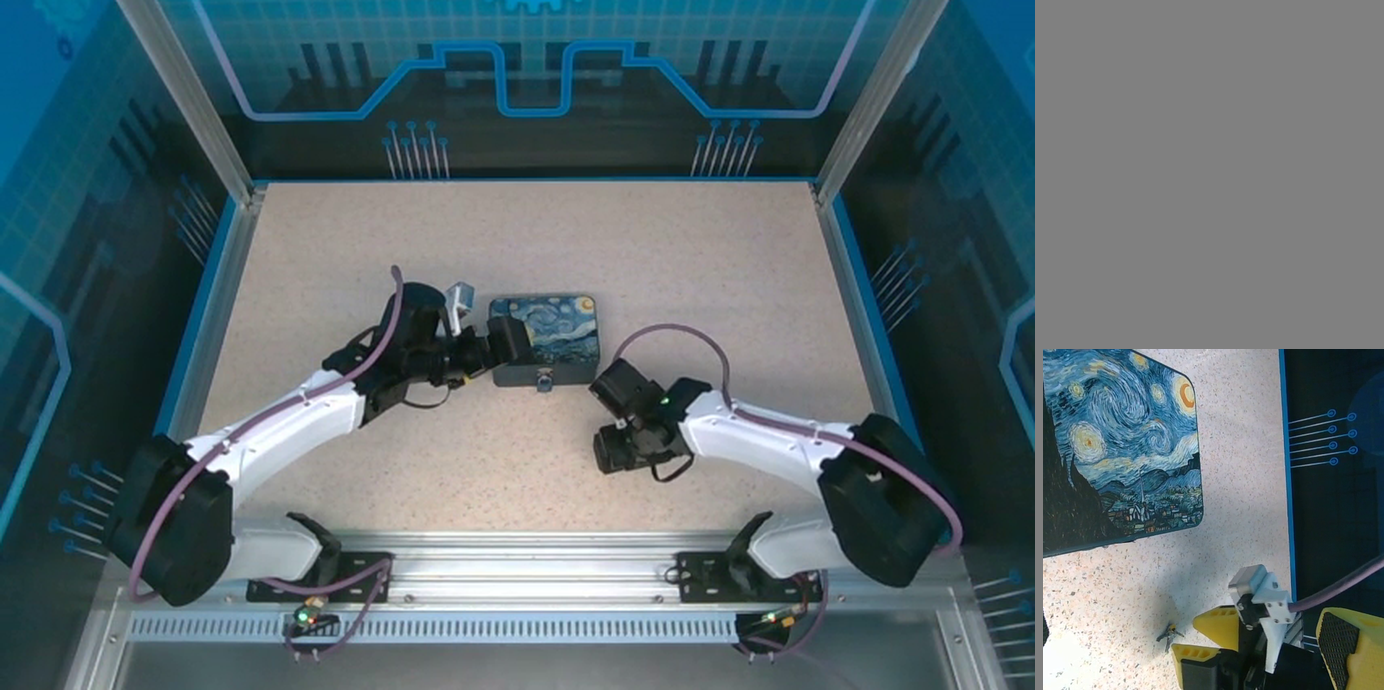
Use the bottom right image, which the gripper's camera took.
Query: Project the fingertip-to-printed box at column 1084, row 448 vector onto the approach axis: how long is it? No need to be exact.
Result: ~4 inches.
Query: What planar nudge makes the fingers point straight at the printed box at column 1084, row 448? No need to be exact.
Result: Left by 2 inches; up by 1 inch.
